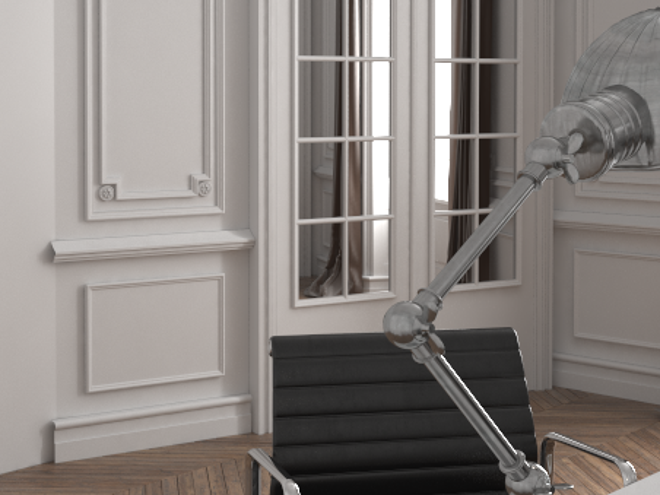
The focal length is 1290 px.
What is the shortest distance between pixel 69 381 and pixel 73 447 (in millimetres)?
241

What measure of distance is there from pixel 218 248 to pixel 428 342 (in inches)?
165

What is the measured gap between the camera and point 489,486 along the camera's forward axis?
2.42 metres

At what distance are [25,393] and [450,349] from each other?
2.66m

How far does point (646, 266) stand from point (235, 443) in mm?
2014

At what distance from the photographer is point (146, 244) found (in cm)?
490

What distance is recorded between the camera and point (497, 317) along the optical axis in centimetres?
590

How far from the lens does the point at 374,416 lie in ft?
7.78

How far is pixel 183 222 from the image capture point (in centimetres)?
503

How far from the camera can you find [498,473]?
242cm

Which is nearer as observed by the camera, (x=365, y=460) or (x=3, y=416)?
(x=365, y=460)

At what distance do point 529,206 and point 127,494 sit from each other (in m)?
2.41

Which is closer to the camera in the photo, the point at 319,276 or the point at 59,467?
the point at 59,467

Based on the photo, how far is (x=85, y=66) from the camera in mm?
4722

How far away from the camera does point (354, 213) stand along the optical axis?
5.42 meters

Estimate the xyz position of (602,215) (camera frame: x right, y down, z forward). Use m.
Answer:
(1.22, -0.15, 5.91)

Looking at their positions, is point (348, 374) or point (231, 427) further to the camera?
point (231, 427)

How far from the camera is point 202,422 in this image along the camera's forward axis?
202 inches

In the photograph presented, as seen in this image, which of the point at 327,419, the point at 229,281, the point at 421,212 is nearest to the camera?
the point at 327,419

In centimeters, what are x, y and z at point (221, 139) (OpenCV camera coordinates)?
(-43, -43, 507)

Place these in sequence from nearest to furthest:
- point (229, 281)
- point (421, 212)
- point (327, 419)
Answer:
point (327, 419) → point (229, 281) → point (421, 212)

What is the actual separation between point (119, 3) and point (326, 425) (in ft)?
9.34

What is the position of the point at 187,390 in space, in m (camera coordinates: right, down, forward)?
(-0.56, 0.56, 5.12)
